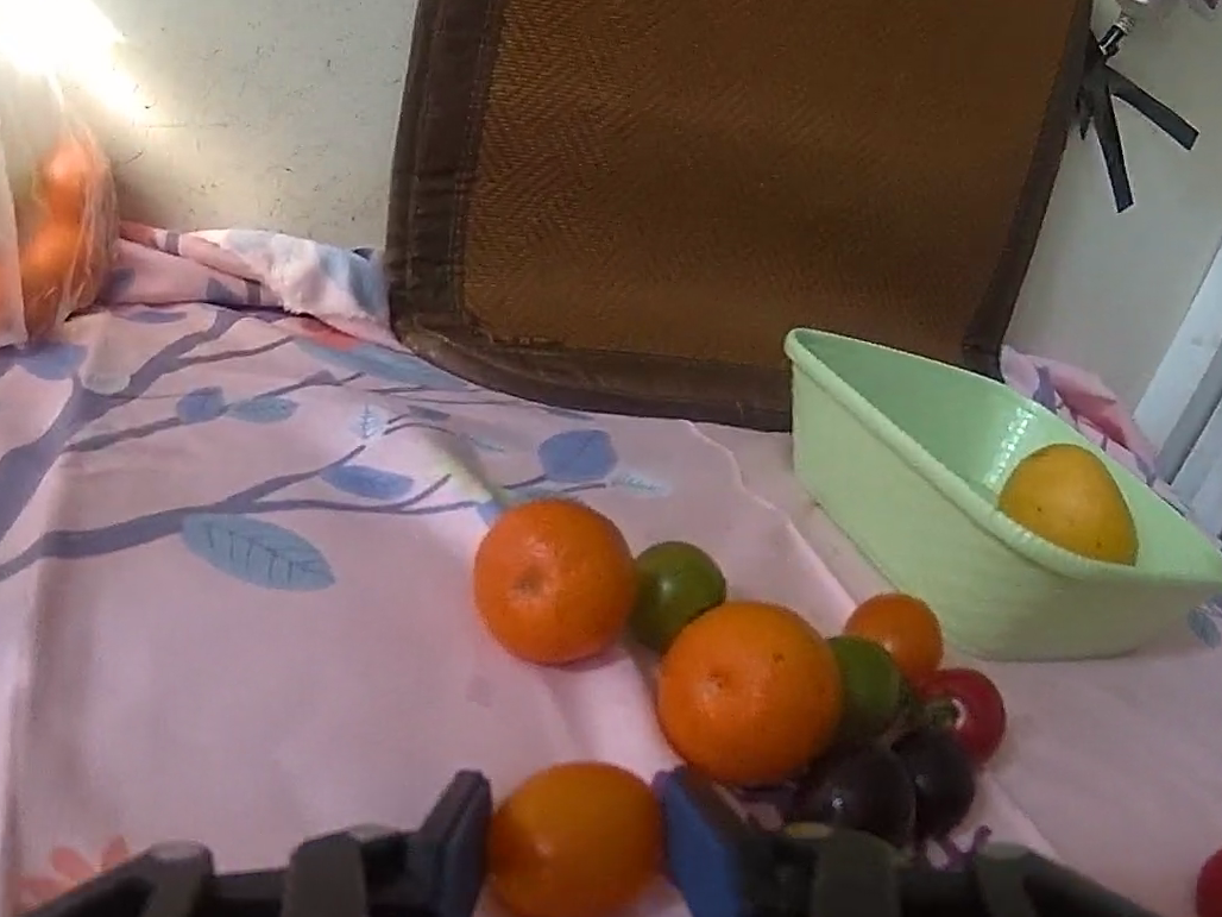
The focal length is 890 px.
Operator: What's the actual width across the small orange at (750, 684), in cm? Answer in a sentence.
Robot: Side to side, the width of the small orange at (750, 684) is about 4.1 cm.
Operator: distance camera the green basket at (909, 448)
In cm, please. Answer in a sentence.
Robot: The camera sees the green basket at (909, 448) at a depth of 27.2 cm.
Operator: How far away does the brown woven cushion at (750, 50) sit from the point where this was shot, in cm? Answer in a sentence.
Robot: Along the camera's viewing axis, the brown woven cushion at (750, 50) is 36.1 cm out.
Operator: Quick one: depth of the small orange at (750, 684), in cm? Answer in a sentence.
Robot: The distance between the lens and the small orange at (750, 684) is 18.4 cm.
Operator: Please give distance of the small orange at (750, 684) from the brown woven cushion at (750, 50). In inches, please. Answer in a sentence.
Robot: Going straight from the small orange at (750, 684) to the brown woven cushion at (750, 50) covers 13.0 in.
